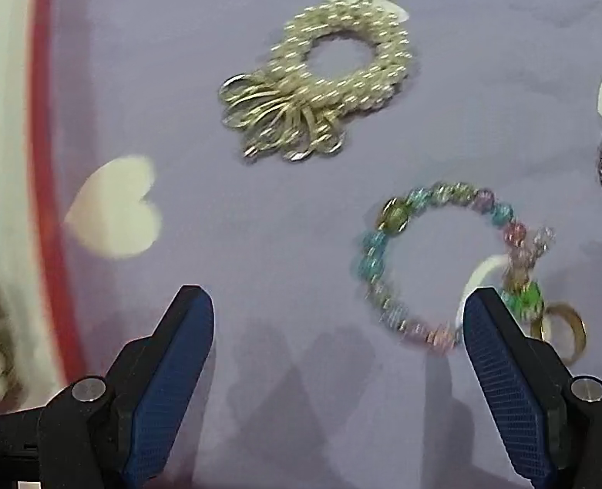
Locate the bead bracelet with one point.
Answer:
(440,261)

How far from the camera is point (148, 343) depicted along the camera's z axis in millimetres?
95

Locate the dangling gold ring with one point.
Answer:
(561, 328)

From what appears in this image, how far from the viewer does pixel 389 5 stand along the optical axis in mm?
203

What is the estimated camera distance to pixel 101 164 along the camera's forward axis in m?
0.164

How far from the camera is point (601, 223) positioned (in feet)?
0.578

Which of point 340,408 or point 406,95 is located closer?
point 340,408

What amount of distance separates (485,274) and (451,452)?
0.064 metres

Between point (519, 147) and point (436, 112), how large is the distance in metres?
0.039

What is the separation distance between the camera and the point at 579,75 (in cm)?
20.3

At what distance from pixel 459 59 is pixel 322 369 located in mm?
148

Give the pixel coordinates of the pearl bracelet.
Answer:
(330, 76)

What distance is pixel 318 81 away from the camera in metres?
0.175

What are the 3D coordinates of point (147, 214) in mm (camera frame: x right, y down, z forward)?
(-53, -9, 158)

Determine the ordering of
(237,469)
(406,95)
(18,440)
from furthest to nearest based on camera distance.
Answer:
(406,95), (237,469), (18,440)

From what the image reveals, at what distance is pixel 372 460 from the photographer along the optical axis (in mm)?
136

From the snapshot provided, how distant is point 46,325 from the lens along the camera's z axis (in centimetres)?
14.3

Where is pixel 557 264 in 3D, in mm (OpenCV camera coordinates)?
(99, 11, 167)

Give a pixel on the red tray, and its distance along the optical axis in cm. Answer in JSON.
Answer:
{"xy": [40, 99], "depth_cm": 15.6}

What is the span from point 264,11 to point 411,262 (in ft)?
0.422

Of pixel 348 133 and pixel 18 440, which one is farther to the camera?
pixel 348 133
